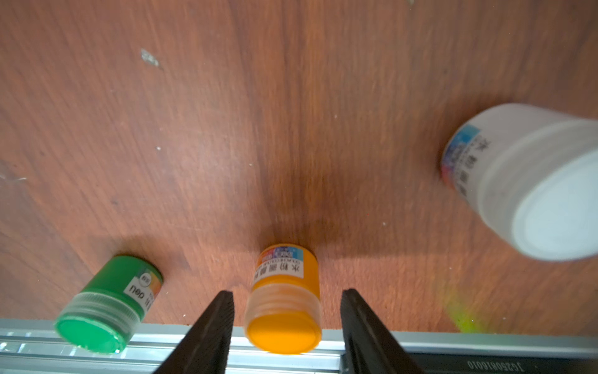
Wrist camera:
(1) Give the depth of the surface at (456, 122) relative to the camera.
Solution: 2.9in
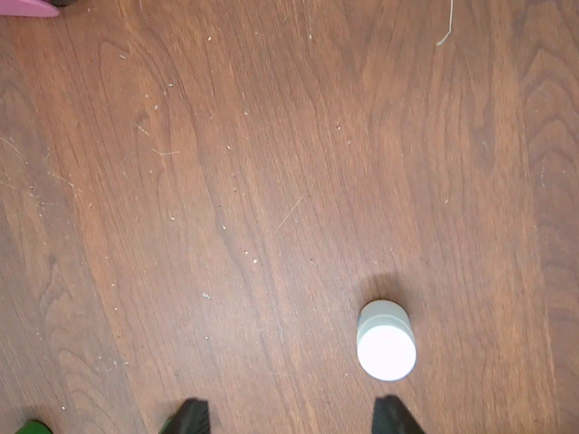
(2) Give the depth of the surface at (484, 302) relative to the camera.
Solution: 8.8in
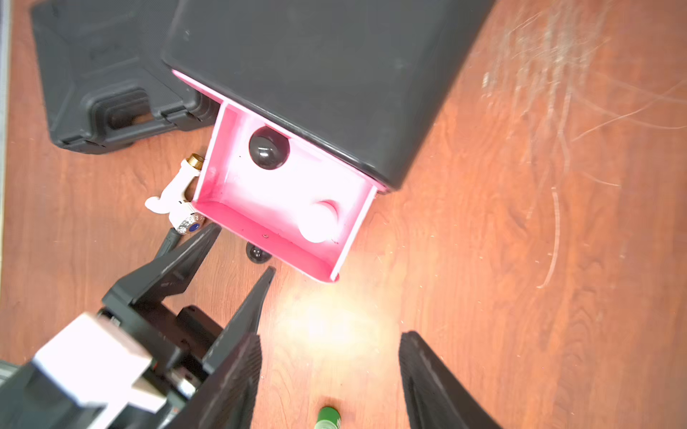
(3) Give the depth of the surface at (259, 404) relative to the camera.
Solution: 14.0in
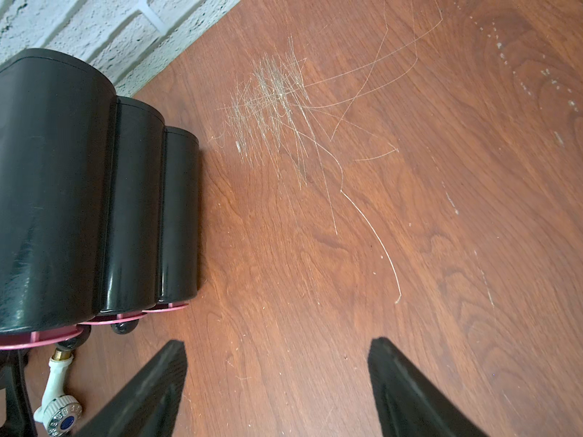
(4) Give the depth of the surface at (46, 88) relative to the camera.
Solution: 7.0in
